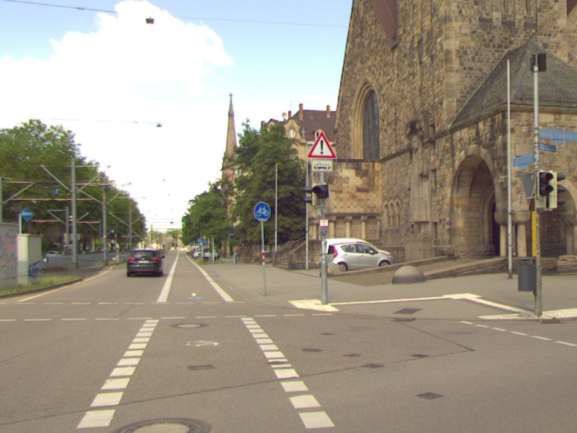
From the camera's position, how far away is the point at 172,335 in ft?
34.9

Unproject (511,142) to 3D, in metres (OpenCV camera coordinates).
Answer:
(9.12, -2.94, 23.81)

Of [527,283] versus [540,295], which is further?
[540,295]

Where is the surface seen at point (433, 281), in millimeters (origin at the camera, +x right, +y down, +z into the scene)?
(5289, 2257, 21372)

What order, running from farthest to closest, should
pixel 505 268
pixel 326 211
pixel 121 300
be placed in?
pixel 326 211
pixel 505 268
pixel 121 300

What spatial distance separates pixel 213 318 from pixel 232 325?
143cm

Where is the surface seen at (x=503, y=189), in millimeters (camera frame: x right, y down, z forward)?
(8905, -1061, 24141)

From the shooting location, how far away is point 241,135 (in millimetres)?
61414

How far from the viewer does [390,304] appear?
1545cm

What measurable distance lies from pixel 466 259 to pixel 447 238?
2.02 m

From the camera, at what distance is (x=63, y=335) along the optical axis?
10.9 m

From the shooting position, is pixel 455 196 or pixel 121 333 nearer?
pixel 121 333

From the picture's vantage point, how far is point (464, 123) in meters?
27.4

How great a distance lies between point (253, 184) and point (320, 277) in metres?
25.5

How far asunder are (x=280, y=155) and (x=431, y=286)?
3432 cm

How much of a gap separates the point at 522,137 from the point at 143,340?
1893cm

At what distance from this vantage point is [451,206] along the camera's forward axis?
29.0m

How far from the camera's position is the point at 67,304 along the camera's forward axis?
16.5 m

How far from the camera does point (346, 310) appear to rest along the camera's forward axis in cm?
1472

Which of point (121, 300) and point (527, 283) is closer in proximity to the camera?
point (527, 283)

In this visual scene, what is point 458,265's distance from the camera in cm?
2326

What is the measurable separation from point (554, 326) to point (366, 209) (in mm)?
28076

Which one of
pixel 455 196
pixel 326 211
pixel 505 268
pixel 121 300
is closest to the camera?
pixel 121 300
